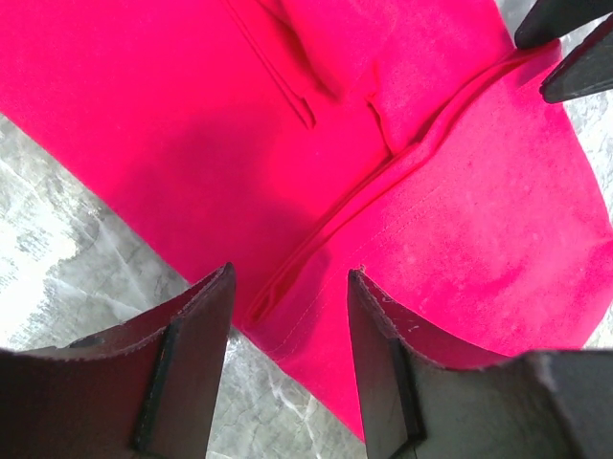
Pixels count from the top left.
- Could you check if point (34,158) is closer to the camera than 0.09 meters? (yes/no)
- No.
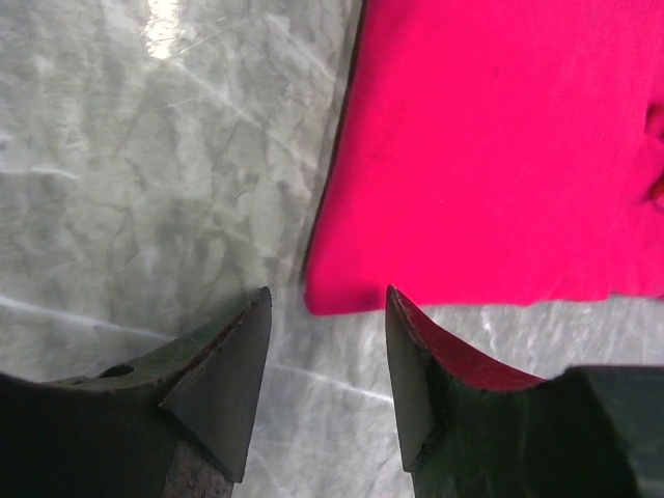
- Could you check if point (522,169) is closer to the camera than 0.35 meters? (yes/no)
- Yes.
